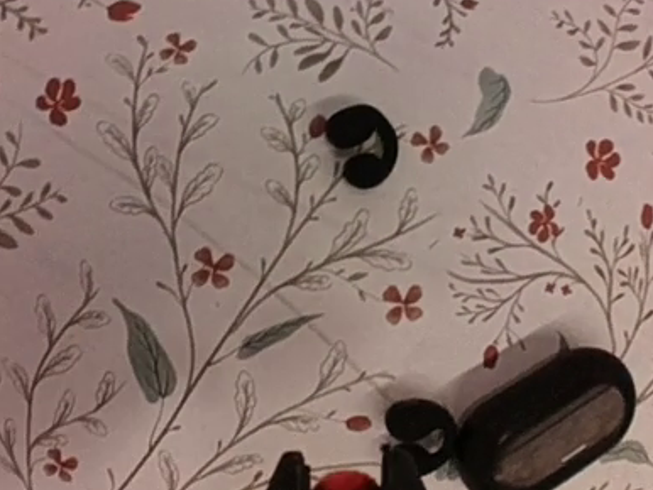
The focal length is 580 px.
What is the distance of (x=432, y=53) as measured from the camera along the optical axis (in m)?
0.194

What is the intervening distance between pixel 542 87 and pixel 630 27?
0.181ft

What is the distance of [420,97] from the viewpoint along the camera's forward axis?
0.192 m

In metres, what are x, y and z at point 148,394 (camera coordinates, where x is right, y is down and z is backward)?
(-0.058, 0.049, -0.178)

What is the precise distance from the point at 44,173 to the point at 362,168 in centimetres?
10.7

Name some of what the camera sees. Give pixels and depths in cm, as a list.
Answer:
- glossy black oval case (545,421): 16.8 cm

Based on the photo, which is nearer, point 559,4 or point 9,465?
point 9,465

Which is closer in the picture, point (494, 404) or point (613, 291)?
point (494, 404)

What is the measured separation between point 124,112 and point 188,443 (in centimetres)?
11.1

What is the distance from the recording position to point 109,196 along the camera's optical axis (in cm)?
18.0

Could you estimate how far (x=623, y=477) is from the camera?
0.191 meters

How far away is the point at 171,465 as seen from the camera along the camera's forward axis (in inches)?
6.96

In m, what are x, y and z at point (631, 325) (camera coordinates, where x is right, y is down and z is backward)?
(0.113, 0.032, -0.195)

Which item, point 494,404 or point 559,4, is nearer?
point 494,404

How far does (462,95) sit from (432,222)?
0.047 meters

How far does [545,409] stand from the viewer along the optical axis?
16.9 centimetres

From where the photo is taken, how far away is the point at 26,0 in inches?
7.12

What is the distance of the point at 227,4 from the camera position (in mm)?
188
